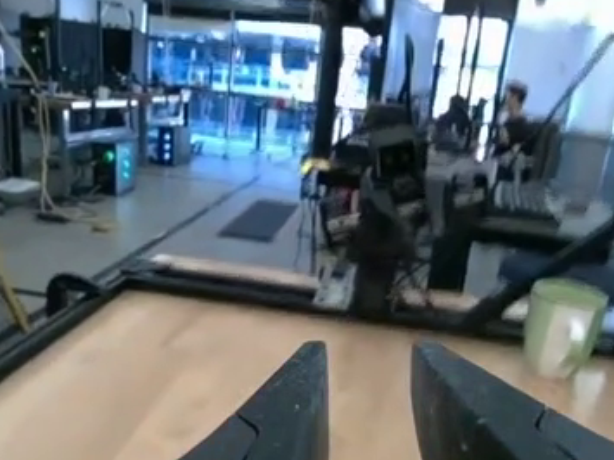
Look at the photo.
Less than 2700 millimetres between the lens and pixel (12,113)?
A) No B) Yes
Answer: A) No
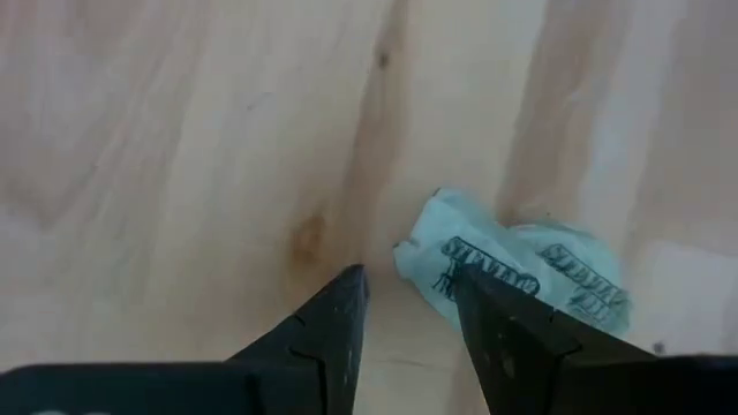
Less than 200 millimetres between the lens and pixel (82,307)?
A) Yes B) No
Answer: A) Yes
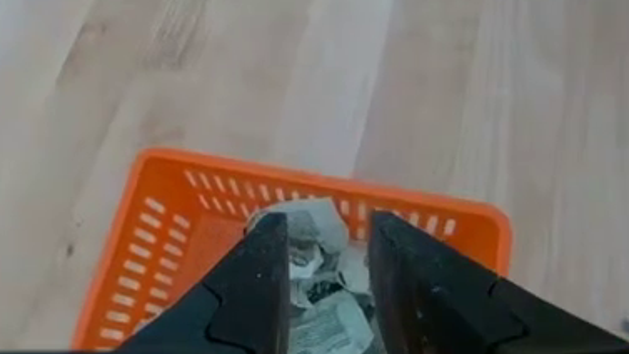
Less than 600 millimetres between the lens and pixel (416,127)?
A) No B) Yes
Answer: B) Yes
